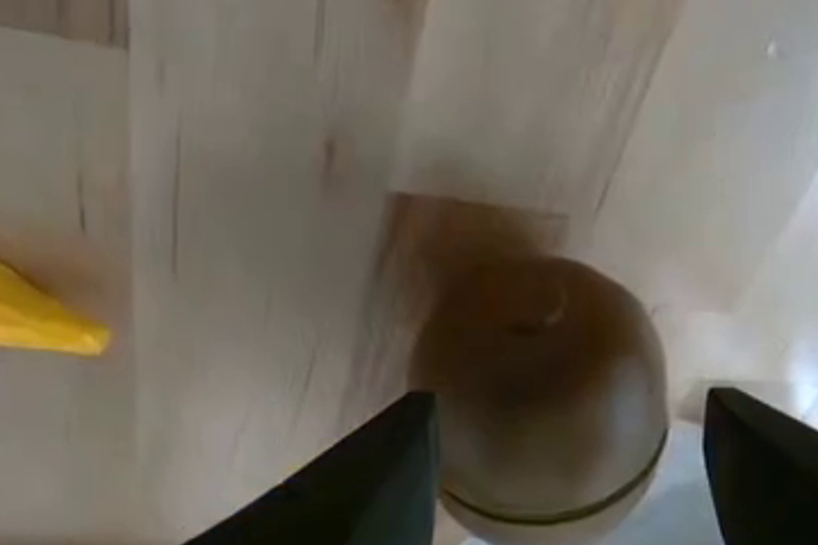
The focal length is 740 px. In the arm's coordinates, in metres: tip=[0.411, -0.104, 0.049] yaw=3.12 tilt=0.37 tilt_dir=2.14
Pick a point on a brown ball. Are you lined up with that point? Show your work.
Brown ball: at (538, 352)
Spot straight below the gripper: (543, 322)
Gap right in the image ≈ -0.001 m
Gap up in the image ≈ -0.004 m
Image right, in the arm's axes = (cos(yaw), sin(yaw)) = (cos(3.12), sin(3.12)) = (-1.000, 0.022)
Image up, in the arm's axes = (-sin(yaw), cos(yaw)) = (-0.022, -1.000)
Move = gap right * image right + gap up * image up = -0.001 * (-1.000, 0.022) + (-0.004) * (-0.022, -1.000) = (0.001, 0.004) m
New position = tip + move = (0.411, -0.104) + (0.001, 0.004) = (0.412, -0.100) m
Length of the move = sqrt(0.001^2 + 0.004^2) = 0.004 m
Lined up (within 0.02 m)? 0.004 < 0.02, so yes
